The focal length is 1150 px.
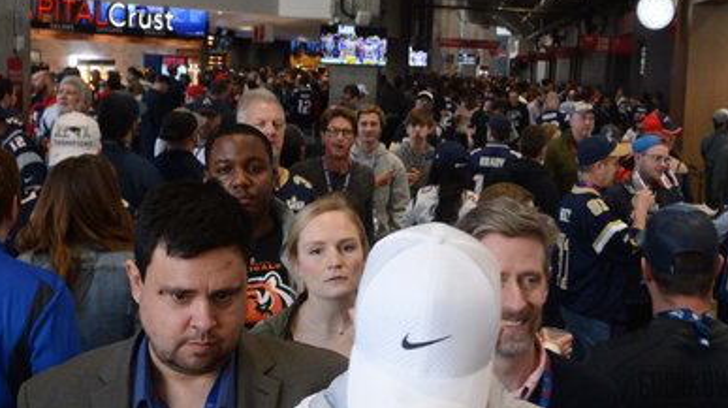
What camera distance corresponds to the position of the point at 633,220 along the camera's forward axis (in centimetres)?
659

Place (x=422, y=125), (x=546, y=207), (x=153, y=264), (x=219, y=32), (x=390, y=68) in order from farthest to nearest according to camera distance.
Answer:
(x=390, y=68)
(x=219, y=32)
(x=422, y=125)
(x=546, y=207)
(x=153, y=264)

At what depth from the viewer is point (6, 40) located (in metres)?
10.8

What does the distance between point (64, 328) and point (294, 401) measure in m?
0.99

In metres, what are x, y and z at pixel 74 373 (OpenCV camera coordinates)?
(-0.58, 0.34, 2.35)

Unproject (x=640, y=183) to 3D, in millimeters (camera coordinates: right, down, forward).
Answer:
(1839, -140, 7521)

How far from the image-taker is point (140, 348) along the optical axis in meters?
2.37

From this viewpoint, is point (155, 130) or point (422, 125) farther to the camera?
point (155, 130)

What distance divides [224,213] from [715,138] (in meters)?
9.42

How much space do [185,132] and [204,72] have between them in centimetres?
1606

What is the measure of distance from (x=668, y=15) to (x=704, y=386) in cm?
1608

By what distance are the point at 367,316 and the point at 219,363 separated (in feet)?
3.04

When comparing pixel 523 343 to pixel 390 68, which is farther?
pixel 390 68

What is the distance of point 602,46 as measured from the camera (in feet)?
89.6

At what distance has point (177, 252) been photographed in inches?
92.6

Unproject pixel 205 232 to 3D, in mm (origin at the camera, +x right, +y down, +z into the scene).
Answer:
(-317, 59, 2370)

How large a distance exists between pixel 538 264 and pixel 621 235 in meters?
3.26

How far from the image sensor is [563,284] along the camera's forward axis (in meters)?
6.10

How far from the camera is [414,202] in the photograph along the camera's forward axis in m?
8.30

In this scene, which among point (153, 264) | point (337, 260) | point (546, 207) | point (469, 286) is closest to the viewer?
point (469, 286)

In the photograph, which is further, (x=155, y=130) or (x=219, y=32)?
(x=219, y=32)

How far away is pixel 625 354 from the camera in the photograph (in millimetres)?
3064

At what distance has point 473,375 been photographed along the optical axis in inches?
58.5
